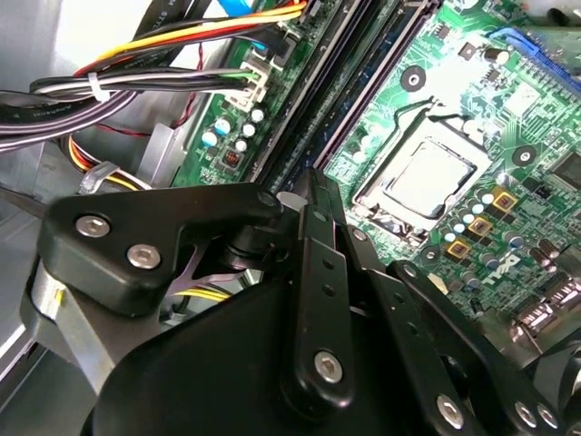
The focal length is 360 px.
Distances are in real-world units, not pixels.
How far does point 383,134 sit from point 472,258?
10.1 cm

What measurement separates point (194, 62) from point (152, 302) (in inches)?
5.85

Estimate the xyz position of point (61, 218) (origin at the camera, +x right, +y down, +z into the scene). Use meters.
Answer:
(-0.045, 0.001, 0.070)

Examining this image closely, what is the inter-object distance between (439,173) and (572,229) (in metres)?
0.10

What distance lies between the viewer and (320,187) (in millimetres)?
150

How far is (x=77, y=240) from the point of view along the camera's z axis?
67mm

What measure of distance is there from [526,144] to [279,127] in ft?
0.43

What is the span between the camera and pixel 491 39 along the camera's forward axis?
162 mm

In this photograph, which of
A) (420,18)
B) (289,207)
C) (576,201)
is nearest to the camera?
(289,207)

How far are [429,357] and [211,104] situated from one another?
0.499ft

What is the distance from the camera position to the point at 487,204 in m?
0.20

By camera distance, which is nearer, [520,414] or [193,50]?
[520,414]

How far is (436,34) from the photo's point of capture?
0.531 feet

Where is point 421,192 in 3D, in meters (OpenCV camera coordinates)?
(0.072, -0.013, 0.196)

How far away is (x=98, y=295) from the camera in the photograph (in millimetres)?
69

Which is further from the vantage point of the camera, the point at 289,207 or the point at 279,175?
the point at 279,175

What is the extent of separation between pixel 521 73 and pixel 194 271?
0.572 feet

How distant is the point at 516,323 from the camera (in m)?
0.24

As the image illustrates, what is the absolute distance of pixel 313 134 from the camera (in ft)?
0.60

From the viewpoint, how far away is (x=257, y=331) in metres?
0.07

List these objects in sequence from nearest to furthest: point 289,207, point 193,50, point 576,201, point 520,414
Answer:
1. point 520,414
2. point 289,207
3. point 193,50
4. point 576,201

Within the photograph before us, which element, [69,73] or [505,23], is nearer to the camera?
[505,23]

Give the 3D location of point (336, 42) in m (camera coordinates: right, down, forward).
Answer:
(0.021, -0.077, 0.158)
